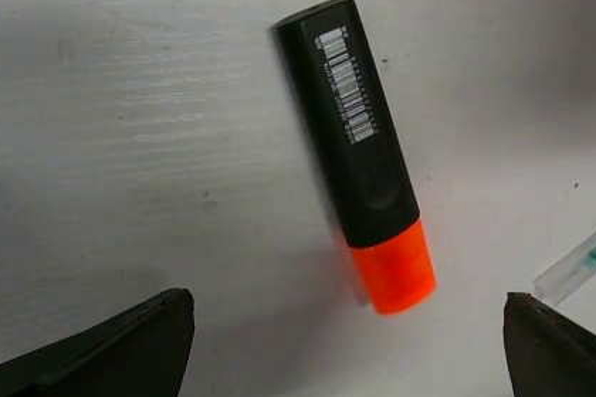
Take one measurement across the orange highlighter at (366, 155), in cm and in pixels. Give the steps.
Actual span ≈ 2.5 cm
Edge pixels: (322, 170), (399, 145)
Apparent span = √((399 − 322)² + (170 − 145)²) = 81 px
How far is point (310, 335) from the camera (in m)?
0.20
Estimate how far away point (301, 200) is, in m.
0.18
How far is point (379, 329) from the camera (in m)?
0.22
